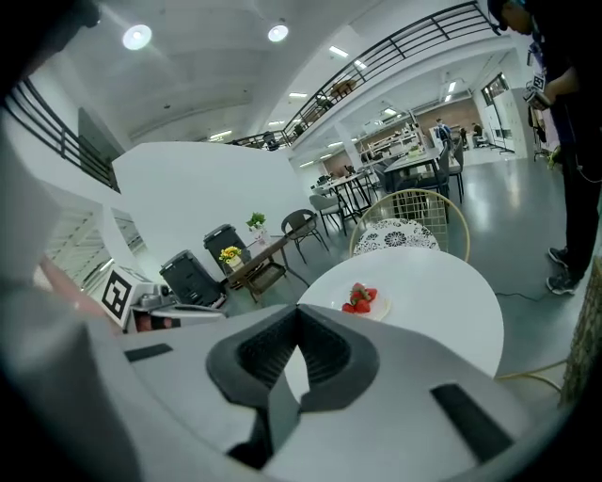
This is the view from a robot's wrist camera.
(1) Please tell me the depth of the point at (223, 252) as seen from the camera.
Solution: around 1.16 m
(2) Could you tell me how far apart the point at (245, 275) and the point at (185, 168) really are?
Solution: around 2.57 m
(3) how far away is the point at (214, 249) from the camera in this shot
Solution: around 2.08 m
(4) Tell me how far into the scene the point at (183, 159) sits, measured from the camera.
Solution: around 2.09 m
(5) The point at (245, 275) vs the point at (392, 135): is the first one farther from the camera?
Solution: no
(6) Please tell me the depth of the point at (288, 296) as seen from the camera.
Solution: around 1.68 m
